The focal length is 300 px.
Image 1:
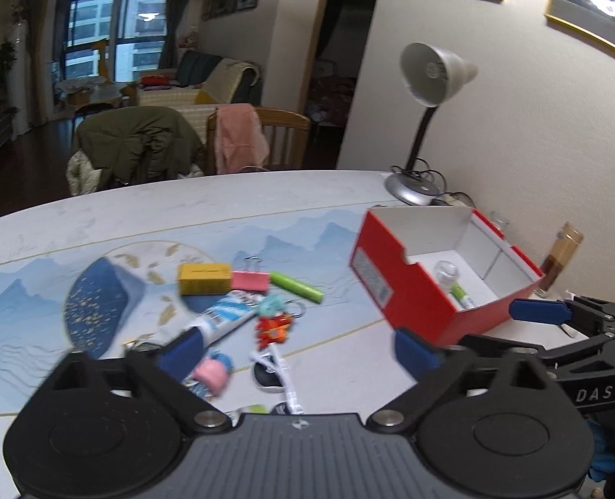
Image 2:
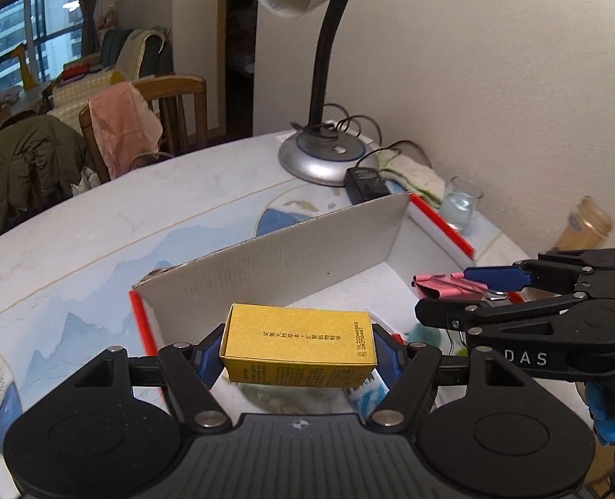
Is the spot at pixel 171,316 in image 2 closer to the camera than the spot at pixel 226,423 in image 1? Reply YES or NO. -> NO
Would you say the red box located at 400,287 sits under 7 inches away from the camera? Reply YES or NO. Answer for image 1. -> NO
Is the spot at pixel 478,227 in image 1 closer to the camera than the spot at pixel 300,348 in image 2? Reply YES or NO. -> NO
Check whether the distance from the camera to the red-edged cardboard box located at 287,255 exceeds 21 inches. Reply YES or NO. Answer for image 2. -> NO
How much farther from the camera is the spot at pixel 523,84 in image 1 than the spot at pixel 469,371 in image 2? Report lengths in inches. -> 21.0 inches
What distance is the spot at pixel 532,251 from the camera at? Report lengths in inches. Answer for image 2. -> about 19.2 inches
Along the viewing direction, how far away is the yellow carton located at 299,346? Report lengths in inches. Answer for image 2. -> about 5.0 inches
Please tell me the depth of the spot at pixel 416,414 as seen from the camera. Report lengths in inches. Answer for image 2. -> about 2.4 inches
